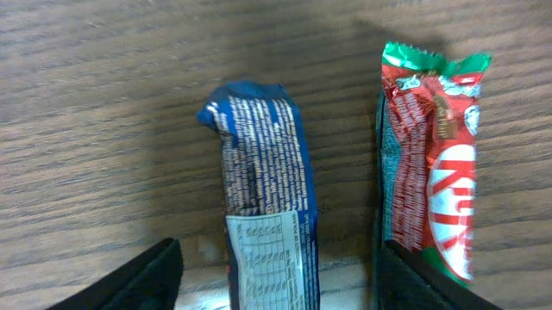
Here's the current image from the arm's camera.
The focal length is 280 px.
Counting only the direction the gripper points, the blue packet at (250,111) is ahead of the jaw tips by 0.01 m.
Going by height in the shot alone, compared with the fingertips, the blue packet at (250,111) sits higher.
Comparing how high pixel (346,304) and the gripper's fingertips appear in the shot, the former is lower.
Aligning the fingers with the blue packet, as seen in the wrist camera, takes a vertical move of 0.05 m up.
